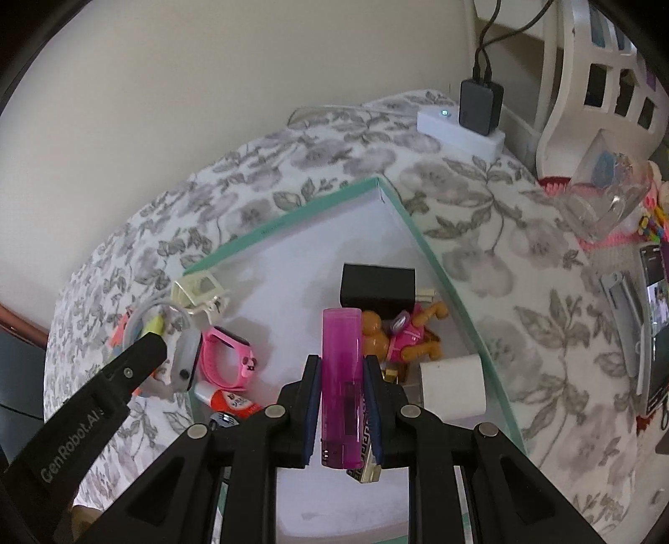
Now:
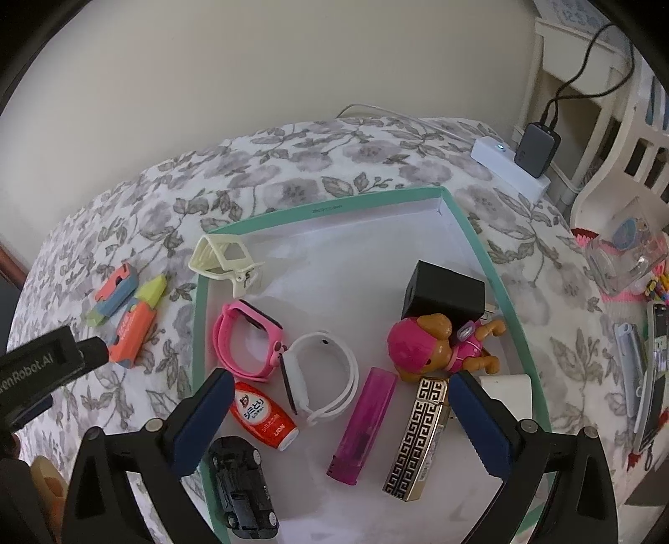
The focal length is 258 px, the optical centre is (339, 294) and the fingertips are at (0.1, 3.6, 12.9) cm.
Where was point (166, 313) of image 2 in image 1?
[167, 345]
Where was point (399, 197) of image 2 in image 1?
[338, 198]
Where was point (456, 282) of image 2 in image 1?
[383, 276]
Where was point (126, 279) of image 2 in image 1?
[131, 323]
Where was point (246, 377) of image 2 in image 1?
[229, 389]
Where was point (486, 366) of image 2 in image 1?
[428, 352]
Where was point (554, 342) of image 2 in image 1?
[520, 310]
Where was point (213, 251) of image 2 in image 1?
[183, 292]
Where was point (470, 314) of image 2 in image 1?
[404, 303]
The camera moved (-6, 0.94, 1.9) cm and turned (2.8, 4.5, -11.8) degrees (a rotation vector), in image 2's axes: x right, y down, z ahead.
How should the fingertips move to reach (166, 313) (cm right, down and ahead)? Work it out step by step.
Same point in image 1: (167, 345)
Lens distortion: too large to triangulate
Depth ≈ 21.5 cm
Right of the camera ≈ -17.3 cm
Down from the camera ≈ 1.8 cm
From the fingertips = (right, down, depth) - fingertips = (-17.3, 1.8, 21.5) - (0.1, 3.6, 12.9) = (-17.4, -1.8, 8.6) cm
Is that point where the fingertips would close? no
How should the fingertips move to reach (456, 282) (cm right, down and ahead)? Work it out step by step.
Same point in image 1: (383, 276)
Lens distortion: too large to triangulate
Depth ≈ 15.8 cm
Right of the camera ≈ 7.8 cm
Down from the camera ≈ -0.8 cm
From the fingertips = (right, down, depth) - fingertips = (7.8, -0.8, 15.8) - (0.1, 3.6, 12.9) = (7.7, -4.4, 2.9) cm
Is that point where the fingertips would close? no
